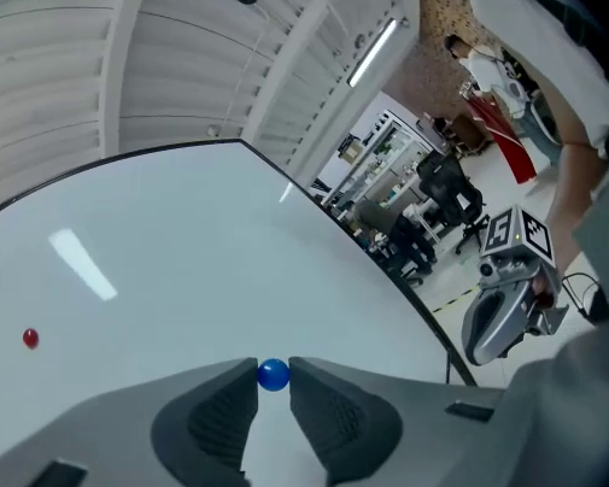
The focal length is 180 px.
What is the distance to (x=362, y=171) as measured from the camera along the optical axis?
4.10m

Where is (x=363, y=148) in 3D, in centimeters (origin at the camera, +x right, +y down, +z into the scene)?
(124.1, -194.7, 358.7)

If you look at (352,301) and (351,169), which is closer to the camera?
(352,301)

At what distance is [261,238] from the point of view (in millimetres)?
351

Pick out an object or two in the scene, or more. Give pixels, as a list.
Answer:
- red magnet (30, 338)
- small blue magnet (273, 375)

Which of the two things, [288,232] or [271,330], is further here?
[288,232]

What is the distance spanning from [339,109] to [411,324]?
4.61 m

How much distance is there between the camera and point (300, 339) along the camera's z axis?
26.0cm

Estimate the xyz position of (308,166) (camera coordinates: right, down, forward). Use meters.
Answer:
(0.124, -1.975, 4.608)

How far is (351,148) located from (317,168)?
3.646 feet

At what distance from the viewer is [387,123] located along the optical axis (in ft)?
10.68

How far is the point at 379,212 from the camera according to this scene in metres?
2.62

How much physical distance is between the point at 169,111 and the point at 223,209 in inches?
79.30

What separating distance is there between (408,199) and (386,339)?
5148 millimetres

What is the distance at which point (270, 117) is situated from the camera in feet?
8.76

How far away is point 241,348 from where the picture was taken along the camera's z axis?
20.5 cm

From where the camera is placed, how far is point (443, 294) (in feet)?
7.17

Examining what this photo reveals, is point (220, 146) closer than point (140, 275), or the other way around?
point (140, 275)
